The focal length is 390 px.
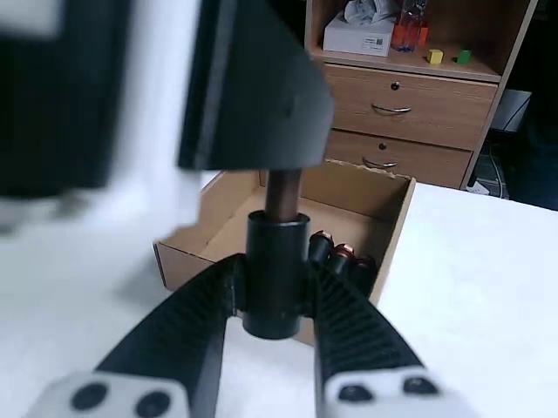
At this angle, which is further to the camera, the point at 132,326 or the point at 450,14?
the point at 450,14

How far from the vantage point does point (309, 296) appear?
12.9 centimetres

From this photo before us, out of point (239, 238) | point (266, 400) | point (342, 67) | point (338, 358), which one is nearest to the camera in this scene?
point (338, 358)

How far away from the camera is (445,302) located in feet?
0.941

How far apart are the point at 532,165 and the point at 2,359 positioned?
154.1 cm

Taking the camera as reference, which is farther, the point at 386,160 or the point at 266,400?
the point at 386,160

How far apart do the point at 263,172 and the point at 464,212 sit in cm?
19.6

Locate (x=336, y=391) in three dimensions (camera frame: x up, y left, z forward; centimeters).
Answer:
(-3.5, -1.0, 7.6)

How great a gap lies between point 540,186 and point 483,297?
1301mm

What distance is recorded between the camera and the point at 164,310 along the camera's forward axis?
4.09 inches

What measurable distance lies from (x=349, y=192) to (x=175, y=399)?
313 mm

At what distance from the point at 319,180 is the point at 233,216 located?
89 mm

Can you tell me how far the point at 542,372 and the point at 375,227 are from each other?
0.543 feet

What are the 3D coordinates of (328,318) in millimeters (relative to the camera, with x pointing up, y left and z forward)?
(-29, -11, 103)

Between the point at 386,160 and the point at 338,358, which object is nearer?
the point at 338,358

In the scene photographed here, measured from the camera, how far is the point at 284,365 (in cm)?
24.4

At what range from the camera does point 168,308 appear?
0.105 meters

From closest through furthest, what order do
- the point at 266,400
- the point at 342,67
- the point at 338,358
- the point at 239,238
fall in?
1. the point at 338,358
2. the point at 266,400
3. the point at 239,238
4. the point at 342,67

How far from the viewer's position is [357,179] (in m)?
0.362

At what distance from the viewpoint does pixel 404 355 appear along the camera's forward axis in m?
0.088

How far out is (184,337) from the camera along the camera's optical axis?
0.093 metres

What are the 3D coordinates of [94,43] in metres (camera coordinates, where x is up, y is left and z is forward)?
(0.022, 0.026, 0.053)

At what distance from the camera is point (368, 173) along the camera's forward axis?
355mm
